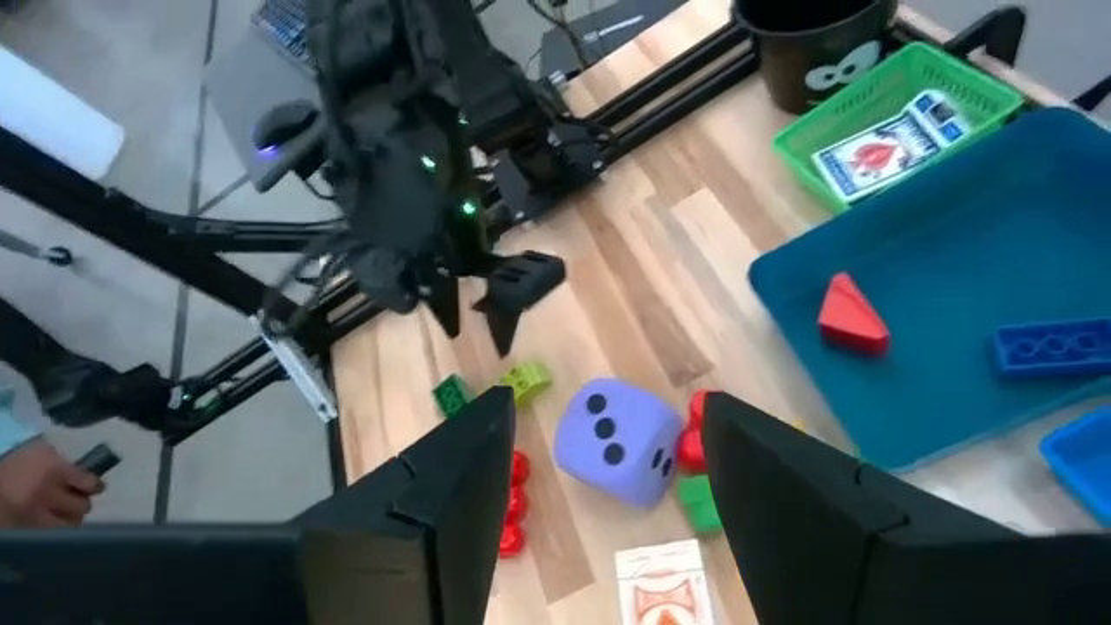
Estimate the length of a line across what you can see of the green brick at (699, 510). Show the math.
Real size ≈ 4.2 cm
Edges: (690, 476), (706, 531)
Size in the image = √((706 − 690)² + (531 − 476)²) = 57 px
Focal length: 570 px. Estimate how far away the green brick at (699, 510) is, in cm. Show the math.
Depth = focal length × real size / size in the image = 570 × 4.2 / 57 = 42.0 cm
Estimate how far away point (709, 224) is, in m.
0.569
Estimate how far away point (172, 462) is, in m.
2.149
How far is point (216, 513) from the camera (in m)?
1.917
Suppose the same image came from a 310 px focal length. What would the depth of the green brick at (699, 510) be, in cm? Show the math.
Depth = focal length × real size / size in the image = 310 × 4.2 / 57 = 22.8 cm
